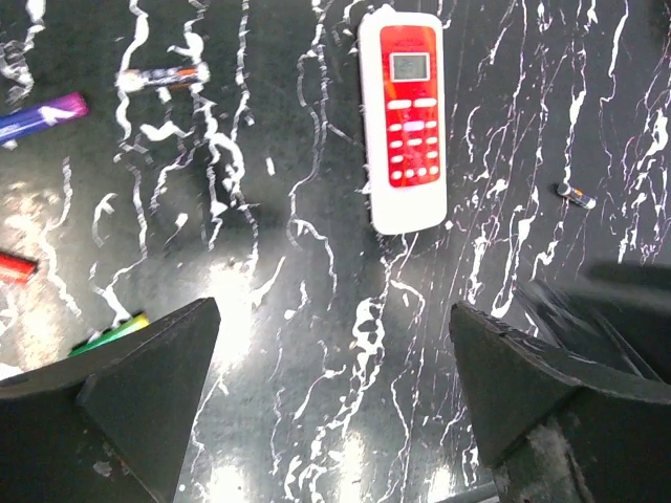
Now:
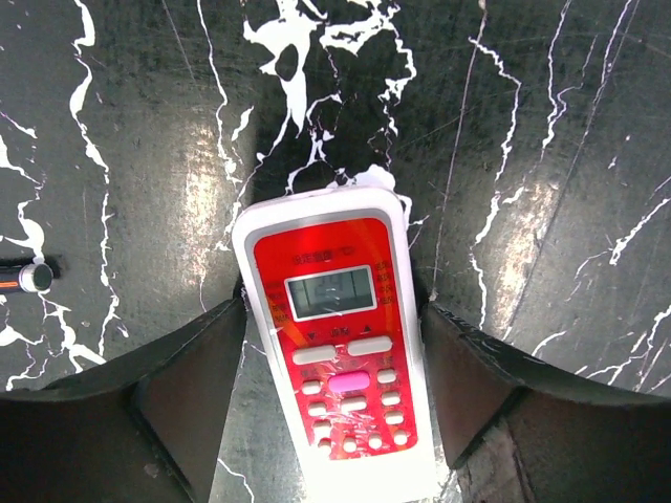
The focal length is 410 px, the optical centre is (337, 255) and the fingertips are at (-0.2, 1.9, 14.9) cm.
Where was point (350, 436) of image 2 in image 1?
[411, 165]
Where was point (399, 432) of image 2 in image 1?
[434, 164]
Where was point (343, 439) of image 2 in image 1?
[407, 167]
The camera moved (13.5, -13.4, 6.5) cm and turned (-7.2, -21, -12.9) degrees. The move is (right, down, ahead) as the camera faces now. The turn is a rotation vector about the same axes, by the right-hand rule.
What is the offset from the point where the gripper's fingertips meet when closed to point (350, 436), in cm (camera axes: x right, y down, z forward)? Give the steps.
Same point in image 1: (411, 165)
Lens distortion: small
With the camera's turn undone = (411, 165) rotated by (7.2, 21, 12.9) degrees = (621, 131)
Shift in y = 131 - 436 = -305 px
Pixels from centre = 131 - 255 = -124 px
Depth = (focal length * move down - pixels from centre * move ahead) / shift = (410 * (-13.4) - (-124) * 6.5) / (-305) = (-5494 - (-806)) / (-305) = -4688 / (-305) = 15.4 cm
Right of the camera = (x - centre x) * depth / focal length = (350 - 337) * 15.4 / 410 = 0.5 cm
Down from the camera = (y - centre y) * depth / focal length = (436 - 255) * 15.4 / 410 = 6.8 cm
Offset = (right, down, depth) - fingertips = (0.5, 6.8, 15.4) - (-0.2, 1.9, 14.9) = (0.7, 4.9, 0.5) cm
Between the fingers? no
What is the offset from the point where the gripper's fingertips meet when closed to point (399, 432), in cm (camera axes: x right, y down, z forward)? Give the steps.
Same point in image 1: (434, 164)
Lens distortion: small
With the camera's turn undone = (434, 164) rotated by (7.2, 21, 12.9) degrees = (654, 134)
Shift in y = 134 - 432 = -298 px
Pixels from centre = 134 - 255 = -121 px
Depth = (focal length * move down - pixels from centre * move ahead) / shift = (410 * (-13.4) - (-121) * 6.5) / (-298) = (-5494 - (-786.5)) / (-298) = -4707.5 / (-298) = 15.8 cm
Right of the camera = (x - centre x) * depth / focal length = (399 - 337) * 15.8 / 410 = 2.4 cm
Down from the camera = (y - centre y) * depth / focal length = (432 - 255) * 15.8 / 410 = 6.8 cm
Offset = (right, down, depth) - fingertips = (2.4, 6.8, 15.8) - (-0.2, 1.9, 14.9) = (2.6, 4.9, 0.9) cm
Between the fingers? no
